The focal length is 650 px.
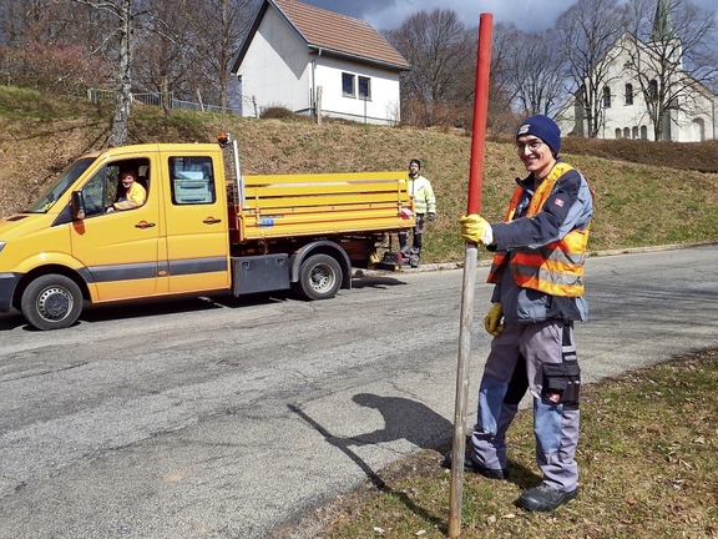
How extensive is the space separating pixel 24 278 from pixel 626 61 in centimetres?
6482

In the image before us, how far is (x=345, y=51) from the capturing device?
33279 millimetres

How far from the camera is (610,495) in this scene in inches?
139

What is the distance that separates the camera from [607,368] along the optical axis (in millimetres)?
6044

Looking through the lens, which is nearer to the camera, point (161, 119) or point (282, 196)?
point (282, 196)

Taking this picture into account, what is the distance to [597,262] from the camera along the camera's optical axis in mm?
15092

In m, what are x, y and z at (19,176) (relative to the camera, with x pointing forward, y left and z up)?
(15.03, 7.89, 2.16)

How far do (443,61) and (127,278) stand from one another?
56.9 m

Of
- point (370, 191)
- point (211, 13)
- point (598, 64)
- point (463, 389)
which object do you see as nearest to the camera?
point (463, 389)

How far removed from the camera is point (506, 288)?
3.49 metres

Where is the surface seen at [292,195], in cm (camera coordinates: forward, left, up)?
(979, 101, 112)

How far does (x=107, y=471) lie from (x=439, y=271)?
10636 mm

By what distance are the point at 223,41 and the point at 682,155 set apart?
2613 centimetres

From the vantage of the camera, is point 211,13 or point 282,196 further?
point 211,13

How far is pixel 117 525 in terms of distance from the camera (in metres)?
3.35

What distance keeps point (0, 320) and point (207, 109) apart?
1794 centimetres

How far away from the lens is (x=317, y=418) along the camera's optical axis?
4.90m

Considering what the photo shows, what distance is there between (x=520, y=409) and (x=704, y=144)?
37.4m

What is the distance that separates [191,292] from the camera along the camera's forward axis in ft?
29.9

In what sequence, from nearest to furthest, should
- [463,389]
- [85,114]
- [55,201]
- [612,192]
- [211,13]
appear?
[463,389] < [55,201] < [85,114] < [612,192] < [211,13]

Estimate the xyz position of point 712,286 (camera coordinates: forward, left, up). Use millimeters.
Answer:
(10937, -5944, -283)

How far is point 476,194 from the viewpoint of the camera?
2.87 meters
